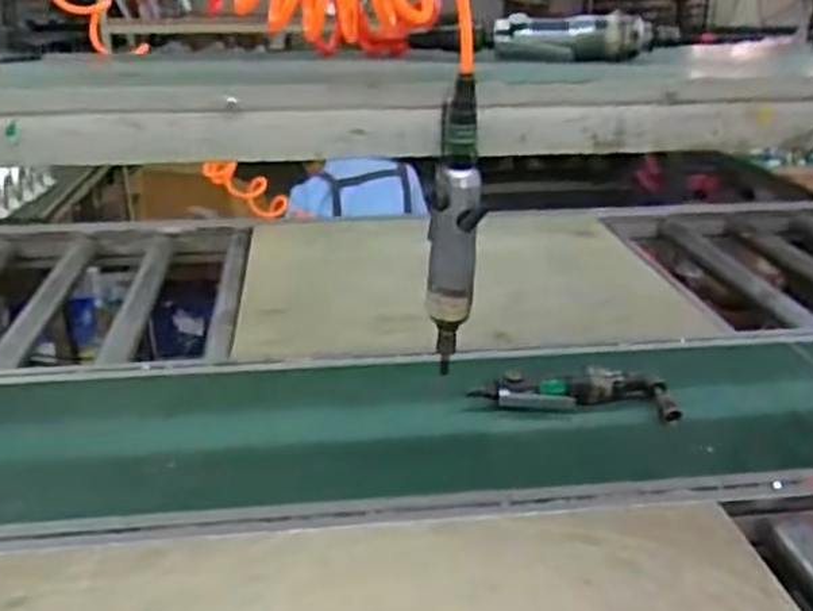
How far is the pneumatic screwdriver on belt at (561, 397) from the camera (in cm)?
99.1
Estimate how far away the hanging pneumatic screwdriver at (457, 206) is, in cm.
71.8
